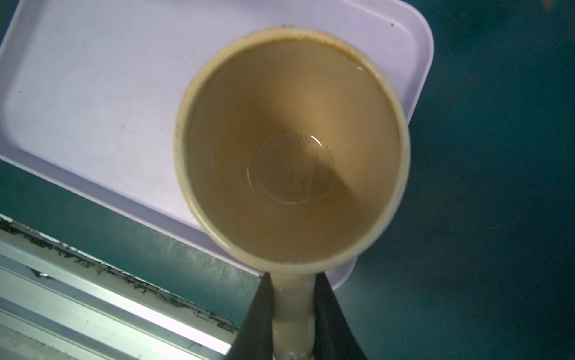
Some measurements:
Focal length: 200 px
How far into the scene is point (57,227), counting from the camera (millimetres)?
165
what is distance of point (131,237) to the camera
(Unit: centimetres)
16.6
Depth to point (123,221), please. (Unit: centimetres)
16.6
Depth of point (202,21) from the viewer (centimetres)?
16.6
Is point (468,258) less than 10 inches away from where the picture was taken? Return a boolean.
True
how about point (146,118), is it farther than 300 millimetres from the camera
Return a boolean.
False
